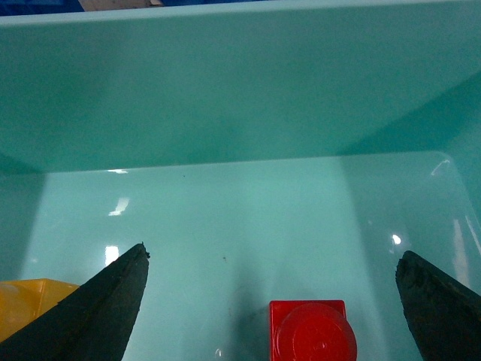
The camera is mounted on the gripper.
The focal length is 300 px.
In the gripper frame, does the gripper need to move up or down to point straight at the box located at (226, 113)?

Up

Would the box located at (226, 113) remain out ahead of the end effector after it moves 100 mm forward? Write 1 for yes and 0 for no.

0

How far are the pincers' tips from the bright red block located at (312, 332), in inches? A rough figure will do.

About 1 in

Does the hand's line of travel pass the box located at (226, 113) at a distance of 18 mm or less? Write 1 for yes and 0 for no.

0

